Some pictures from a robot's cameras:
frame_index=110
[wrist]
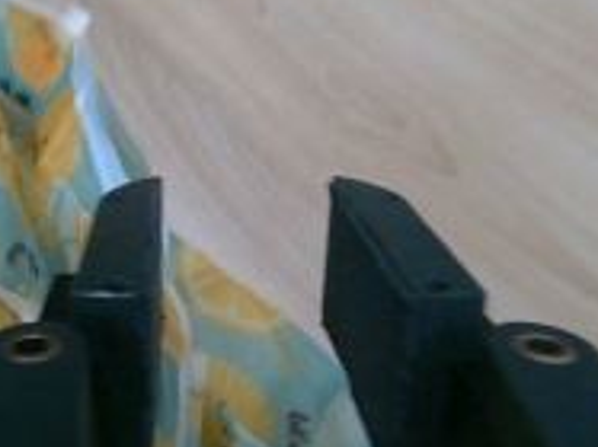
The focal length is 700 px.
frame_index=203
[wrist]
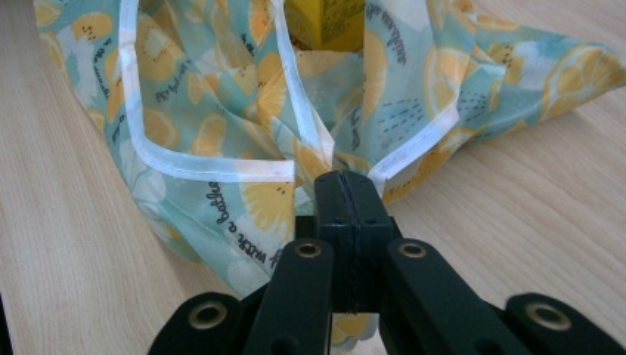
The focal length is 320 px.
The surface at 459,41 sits 150 mm from the camera.
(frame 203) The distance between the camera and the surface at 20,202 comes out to 173 mm.
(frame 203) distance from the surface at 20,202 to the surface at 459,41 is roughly 242 mm
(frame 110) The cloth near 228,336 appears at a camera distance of 209 mm.
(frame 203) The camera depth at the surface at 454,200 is 168 mm.
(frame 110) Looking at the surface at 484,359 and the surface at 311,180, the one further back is the surface at 311,180.
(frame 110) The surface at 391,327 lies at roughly 81 mm from the camera.
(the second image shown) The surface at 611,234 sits 158 mm from the camera.
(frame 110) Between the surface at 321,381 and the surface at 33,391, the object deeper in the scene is the surface at 321,381.
